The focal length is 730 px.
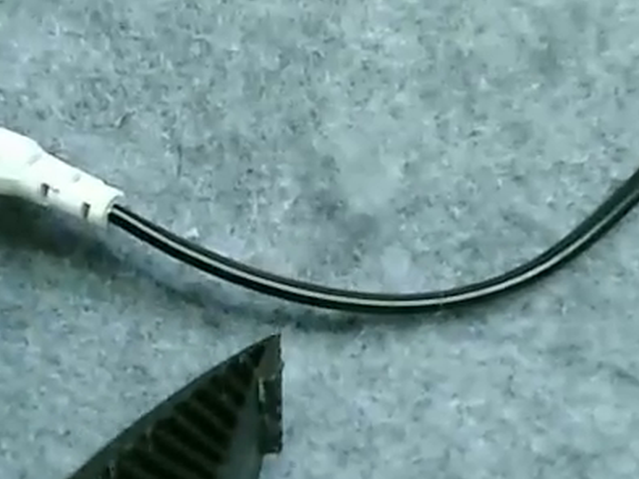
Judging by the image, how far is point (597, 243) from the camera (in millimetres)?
124

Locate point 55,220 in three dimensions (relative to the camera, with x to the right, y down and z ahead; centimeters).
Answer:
(-4.8, -0.3, 13.4)

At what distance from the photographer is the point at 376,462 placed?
0.12 meters

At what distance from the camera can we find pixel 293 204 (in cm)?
12.9

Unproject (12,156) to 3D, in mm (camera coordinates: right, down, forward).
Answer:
(-48, -13, 116)

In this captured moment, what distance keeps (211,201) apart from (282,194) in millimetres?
13

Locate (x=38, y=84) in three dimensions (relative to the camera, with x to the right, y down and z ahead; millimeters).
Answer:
(-51, -28, 135)

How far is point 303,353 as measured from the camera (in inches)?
5.00

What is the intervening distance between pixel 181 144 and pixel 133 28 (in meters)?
0.02

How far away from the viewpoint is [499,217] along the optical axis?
125 mm

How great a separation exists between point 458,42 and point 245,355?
0.07m

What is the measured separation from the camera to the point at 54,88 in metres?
0.14

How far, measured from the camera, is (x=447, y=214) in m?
0.13

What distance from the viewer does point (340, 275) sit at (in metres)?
0.13

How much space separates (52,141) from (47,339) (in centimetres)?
3.6

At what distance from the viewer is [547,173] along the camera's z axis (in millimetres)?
125

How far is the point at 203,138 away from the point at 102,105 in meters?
0.02

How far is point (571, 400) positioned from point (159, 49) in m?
0.10
